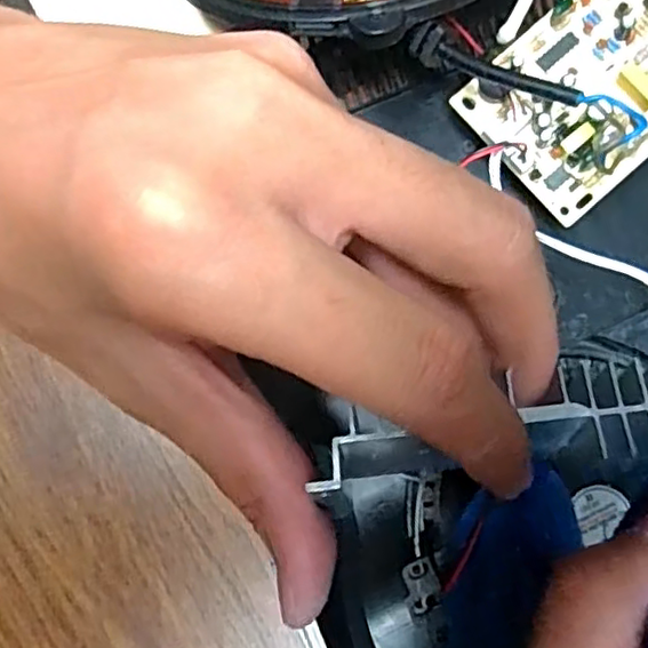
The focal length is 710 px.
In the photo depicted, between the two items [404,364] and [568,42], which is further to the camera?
[568,42]

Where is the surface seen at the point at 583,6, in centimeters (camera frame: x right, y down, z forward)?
(10.6, -13.0, 27.3)

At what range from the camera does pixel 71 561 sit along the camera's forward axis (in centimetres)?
30.8

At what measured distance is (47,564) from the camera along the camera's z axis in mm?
309

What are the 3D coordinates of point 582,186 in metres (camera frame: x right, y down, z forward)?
(0.103, -0.055, 0.271)

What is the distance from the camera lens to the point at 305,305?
11.2cm

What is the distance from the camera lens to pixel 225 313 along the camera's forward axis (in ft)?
0.363

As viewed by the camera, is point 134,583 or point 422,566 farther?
point 134,583

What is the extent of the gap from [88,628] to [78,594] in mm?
13

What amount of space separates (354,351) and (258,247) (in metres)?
0.022

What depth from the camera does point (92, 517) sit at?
31.0 centimetres

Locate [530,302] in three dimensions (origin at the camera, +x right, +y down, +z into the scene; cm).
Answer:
(4.0, -0.4, 13.4)

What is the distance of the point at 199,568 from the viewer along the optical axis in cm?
30.4

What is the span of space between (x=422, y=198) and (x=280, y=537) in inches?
3.19

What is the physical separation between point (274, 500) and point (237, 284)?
6.5 centimetres

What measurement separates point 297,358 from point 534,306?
0.049 m

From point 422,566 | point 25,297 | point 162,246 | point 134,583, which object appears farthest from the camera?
point 134,583

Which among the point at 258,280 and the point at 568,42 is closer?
the point at 258,280

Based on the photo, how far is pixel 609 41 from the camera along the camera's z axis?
270 millimetres

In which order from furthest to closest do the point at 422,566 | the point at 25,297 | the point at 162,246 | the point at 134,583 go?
the point at 134,583, the point at 422,566, the point at 25,297, the point at 162,246

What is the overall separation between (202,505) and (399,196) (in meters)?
0.218

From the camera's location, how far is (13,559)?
310mm

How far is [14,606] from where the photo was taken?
307mm
